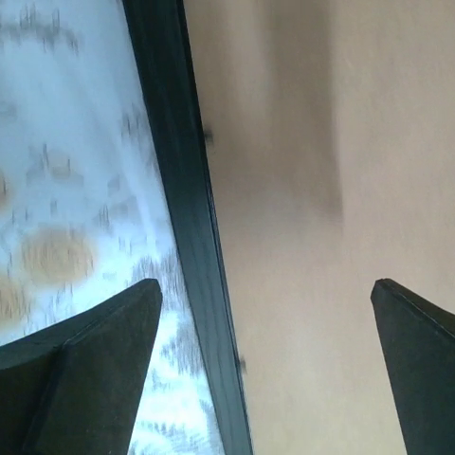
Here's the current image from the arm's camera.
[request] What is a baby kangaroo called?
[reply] A joey
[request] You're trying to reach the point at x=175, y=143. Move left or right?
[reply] Left.
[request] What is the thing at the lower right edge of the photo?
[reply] It looks like a dark finger of the robot's or hand-held gripper.
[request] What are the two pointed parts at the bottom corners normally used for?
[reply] Gripping and picking things up
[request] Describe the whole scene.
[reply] A long black strip runs at a slant from the top of the photo to the bottom, with a plain tan surface on its right. On its left is a pale bluish-white area with grey smudges and a few round tan spots. Two dark gripper fingers reach in from the lower left and lower right, with nothing held between them.
